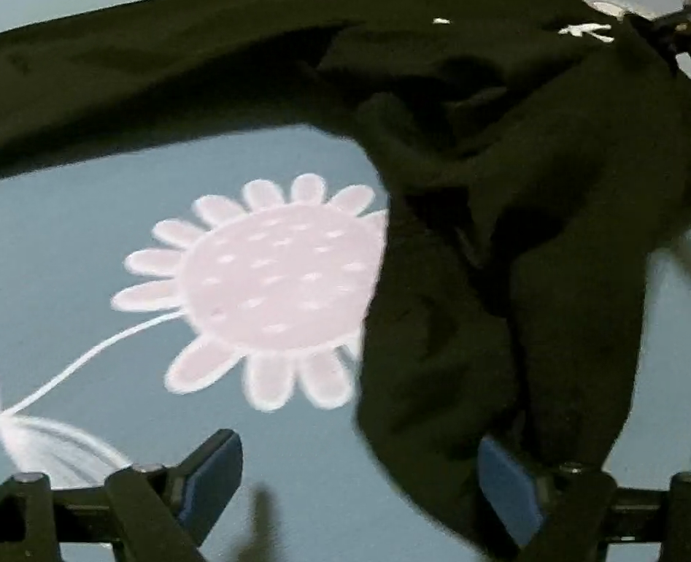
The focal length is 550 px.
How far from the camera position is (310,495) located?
17.8 centimetres

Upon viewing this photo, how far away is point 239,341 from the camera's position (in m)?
0.218

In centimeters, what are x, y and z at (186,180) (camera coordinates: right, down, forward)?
(-8.4, -5.3, 27.6)

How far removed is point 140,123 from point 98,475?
214mm

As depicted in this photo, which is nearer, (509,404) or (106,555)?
(106,555)

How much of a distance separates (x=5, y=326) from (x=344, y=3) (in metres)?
0.349

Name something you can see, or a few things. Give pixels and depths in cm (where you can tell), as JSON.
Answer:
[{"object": "blue floral bedsheet", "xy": [1, 274], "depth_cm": 22.7}, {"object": "black trousers", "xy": [512, 201]}]

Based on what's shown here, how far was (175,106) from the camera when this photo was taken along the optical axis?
1.045 ft

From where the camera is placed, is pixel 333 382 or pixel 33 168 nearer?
pixel 333 382

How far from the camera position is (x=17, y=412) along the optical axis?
0.184m

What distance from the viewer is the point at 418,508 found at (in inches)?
6.99

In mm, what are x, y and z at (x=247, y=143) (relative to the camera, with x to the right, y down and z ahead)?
(-55, -78, 300)

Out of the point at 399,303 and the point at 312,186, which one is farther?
the point at 312,186

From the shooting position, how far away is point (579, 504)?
82 mm

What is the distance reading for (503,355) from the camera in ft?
0.646

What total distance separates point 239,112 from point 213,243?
4.28 inches

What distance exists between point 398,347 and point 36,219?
0.194 meters

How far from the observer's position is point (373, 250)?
25.7 centimetres
